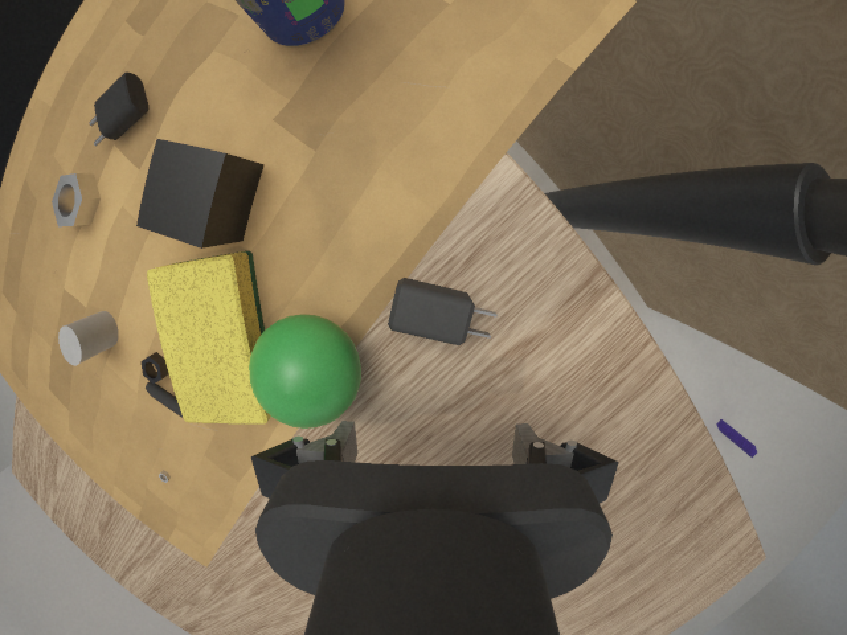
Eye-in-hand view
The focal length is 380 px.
**Question:** my fingertips and the plug seen at <163, 397>: how far apart?
Options: 9.4 centimetres | 4.3 centimetres | 44.8 centimetres | 20.6 centimetres
**Answer:** 20.6 centimetres

**Question:** How much approach distance remains between the fingertips and the cylinder seen at <88, 338>?
Options: 2.1 centimetres | 1.1 centimetres | 4.1 centimetres | 7.7 centimetres
**Answer:** 2.1 centimetres

**Question:** What left-right and up-down translation of the end effector aligns it with the charger seen at <433, 312>, leaving depth alone?
Options: left: 0.1 centimetres, down: 5.3 centimetres | left: 0.1 centimetres, up: 5.3 centimetres
**Answer:** left: 0.1 centimetres, up: 5.3 centimetres

**Question:** How far apart sideways are the gripper tips and the sponge seen at <209, 335>, and in what direction?
Options: right: 13.1 centimetres | left: 13.1 centimetres
**Answer:** left: 13.1 centimetres

